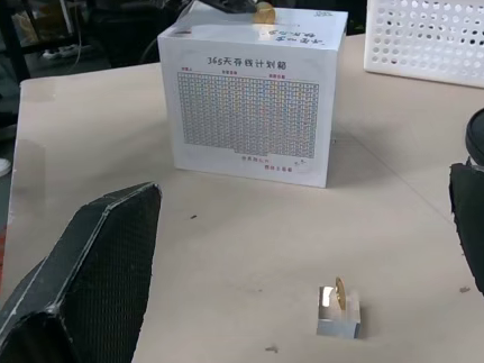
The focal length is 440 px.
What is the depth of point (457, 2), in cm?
57.3
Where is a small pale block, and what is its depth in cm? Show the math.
Location: (337, 323)
Endpoints: (317, 311), (359, 313)
Span in the image = sqrt((359 - 317)^2 + (313 - 311)^2) = 42 px
True span ≈ 2.8 cm
Depth = focal length * true span / span in the image = 440 * 2.8 / 42 = 29.3 cm
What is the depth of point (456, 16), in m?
0.583
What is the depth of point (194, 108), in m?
0.431
